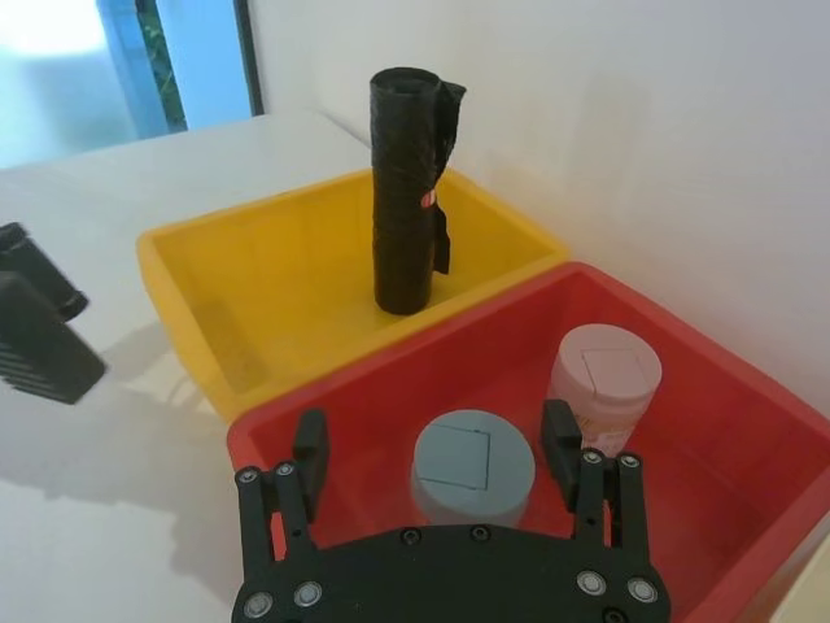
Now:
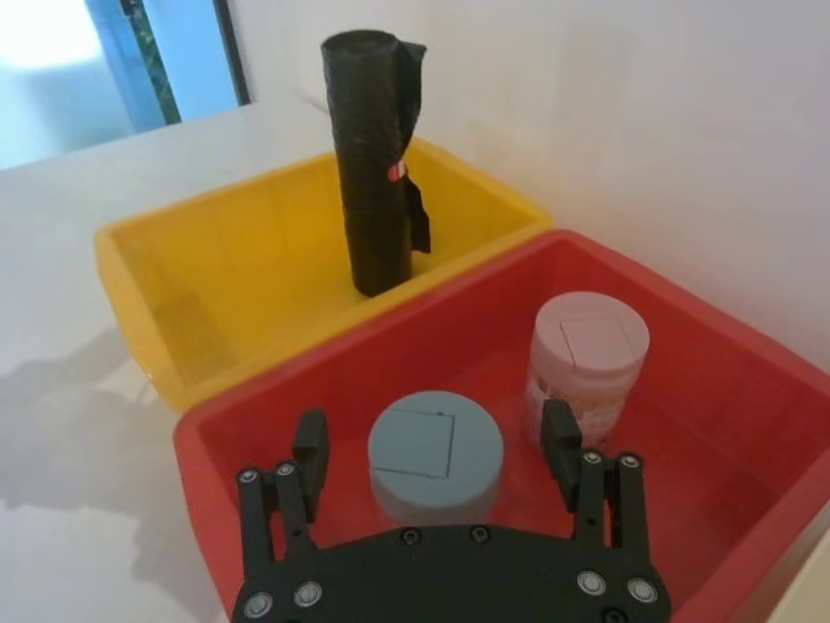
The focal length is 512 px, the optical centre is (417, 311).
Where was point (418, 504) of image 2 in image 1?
[460, 512]
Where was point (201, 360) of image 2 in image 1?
[230, 366]
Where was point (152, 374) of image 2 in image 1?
[200, 380]
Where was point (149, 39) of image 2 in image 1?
[155, 34]
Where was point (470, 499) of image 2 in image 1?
[506, 509]
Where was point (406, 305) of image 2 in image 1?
[437, 327]
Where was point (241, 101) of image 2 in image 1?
[255, 111]
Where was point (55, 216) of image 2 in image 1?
[80, 215]
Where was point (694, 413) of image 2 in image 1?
[693, 439]
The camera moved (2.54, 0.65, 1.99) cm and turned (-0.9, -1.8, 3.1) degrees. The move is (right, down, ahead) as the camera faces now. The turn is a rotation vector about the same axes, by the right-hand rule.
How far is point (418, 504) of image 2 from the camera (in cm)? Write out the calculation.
In image 1: (460, 512)
Lens distortion: small
With the camera's turn undone = (460, 512) rotated by (0.9, 1.8, -3.1) degrees = (487, 500)
Disparity in x = 487 - 418 = 69 px
Pixels from centre = 487 - 417 = 70 px
Depth = (focal length * move right - pixels from centre * move ahead) / disparity = (512 * 2.54 - 70 * 1.99) / 69 = (1300.48 - 139.3) / 69 = 1161.18 / 69 = 16.8 cm
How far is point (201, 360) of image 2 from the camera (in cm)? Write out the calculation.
In image 1: (230, 366)
Lens distortion: small
With the camera's turn undone = (230, 366) rotated by (0.9, 1.8, -3.1) degrees = (251, 367)
Disparity in x = 251 - 201 = 50 px
Pixels from centre = 251 - 417 = -166 px
Depth = (focal length * move right - pixels from centre * move ahead) / disparity = (512 * 2.54 - (-166) * 1.99) / 50 = (1300.48 - (-330.34)) / 50 = 1630.82 / 50 = 32.6 cm
